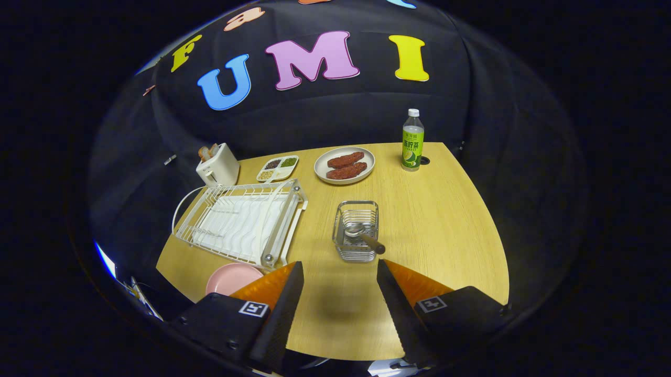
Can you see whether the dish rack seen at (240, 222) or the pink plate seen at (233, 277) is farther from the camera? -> The dish rack.
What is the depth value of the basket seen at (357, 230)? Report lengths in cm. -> 34.5 cm.
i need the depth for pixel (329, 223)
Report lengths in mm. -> 405 mm.
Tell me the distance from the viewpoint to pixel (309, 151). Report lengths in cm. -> 70.8 cm.
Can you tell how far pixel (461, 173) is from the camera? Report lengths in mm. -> 445 mm.
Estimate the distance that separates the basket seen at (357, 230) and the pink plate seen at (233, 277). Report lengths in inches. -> 12.7 in.
